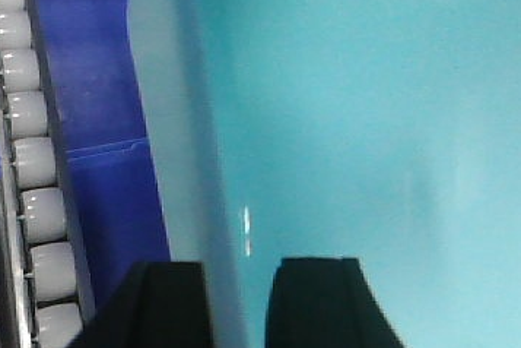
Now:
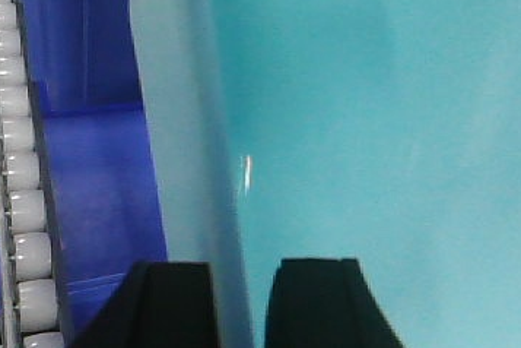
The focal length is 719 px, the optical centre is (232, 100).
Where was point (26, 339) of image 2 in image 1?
[25, 195]
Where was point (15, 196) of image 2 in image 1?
[8, 58]
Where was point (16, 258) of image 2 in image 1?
[12, 119]
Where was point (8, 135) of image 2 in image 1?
out of view
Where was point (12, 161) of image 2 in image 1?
[3, 22]
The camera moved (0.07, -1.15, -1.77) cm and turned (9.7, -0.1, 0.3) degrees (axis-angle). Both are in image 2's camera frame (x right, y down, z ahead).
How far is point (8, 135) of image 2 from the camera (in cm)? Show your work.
Same point in image 1: out of view, so can't triangulate
Estimated depth: about 54.0 cm
